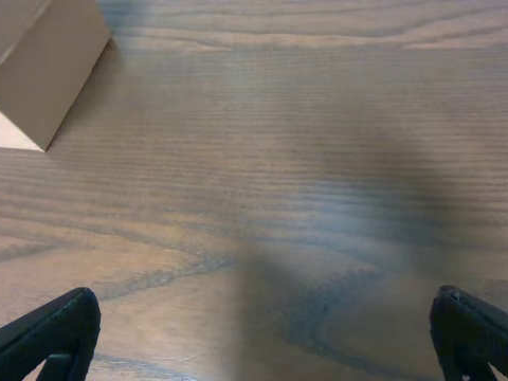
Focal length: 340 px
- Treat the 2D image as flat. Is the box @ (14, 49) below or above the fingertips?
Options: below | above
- above
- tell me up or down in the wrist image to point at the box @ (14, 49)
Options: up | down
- up
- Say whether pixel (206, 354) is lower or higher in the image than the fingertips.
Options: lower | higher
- lower
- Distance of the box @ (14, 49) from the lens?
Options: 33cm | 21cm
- 21cm
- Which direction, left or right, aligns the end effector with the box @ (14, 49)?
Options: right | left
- left
